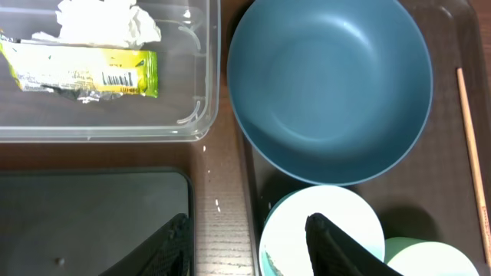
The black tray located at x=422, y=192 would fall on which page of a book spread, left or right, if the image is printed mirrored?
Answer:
left
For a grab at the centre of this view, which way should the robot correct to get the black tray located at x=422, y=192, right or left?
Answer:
right
